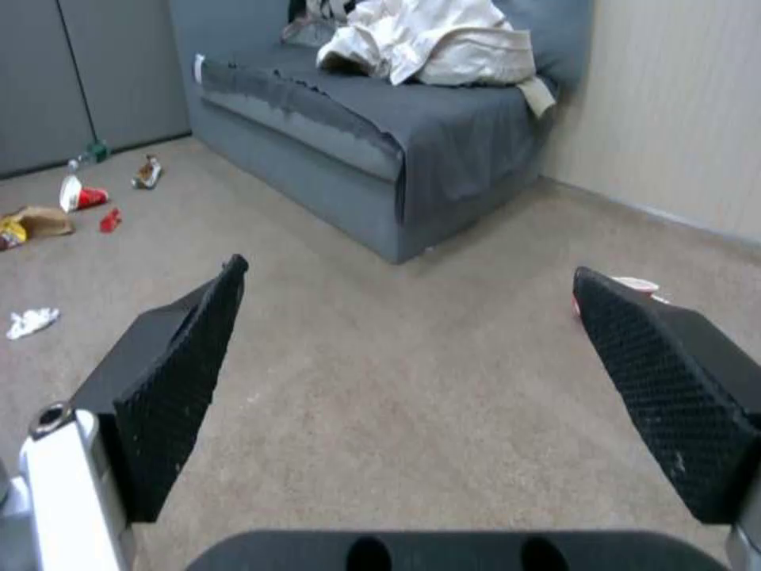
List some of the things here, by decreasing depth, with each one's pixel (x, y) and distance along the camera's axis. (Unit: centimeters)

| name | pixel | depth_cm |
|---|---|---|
| green plastic bottle | [97, 151] | 156.9 |
| brown candy wrapper | [147, 177] | 140.4 |
| red and white cup | [74, 196] | 123.1 |
| red crumpled wrapper | [112, 219] | 118.4 |
| brown paper bag | [37, 221] | 112.3 |
| white cloth | [432, 42] | 103.2 |
| gray blanket | [456, 143] | 91.8 |
| white crumpled tissue | [31, 321] | 83.4 |
| gray sofa | [399, 170] | 82.8 |

